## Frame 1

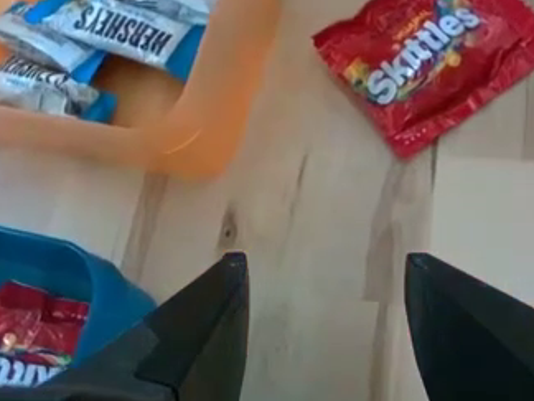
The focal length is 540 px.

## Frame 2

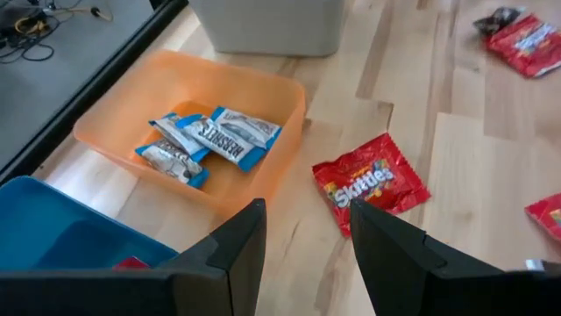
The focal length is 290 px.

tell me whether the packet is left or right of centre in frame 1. left
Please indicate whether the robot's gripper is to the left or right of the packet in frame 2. left
